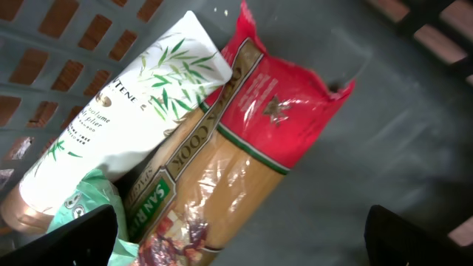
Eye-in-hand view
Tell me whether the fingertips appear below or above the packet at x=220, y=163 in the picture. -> below
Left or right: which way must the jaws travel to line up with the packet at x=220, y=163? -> left
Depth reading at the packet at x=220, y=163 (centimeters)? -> about 15.5 cm
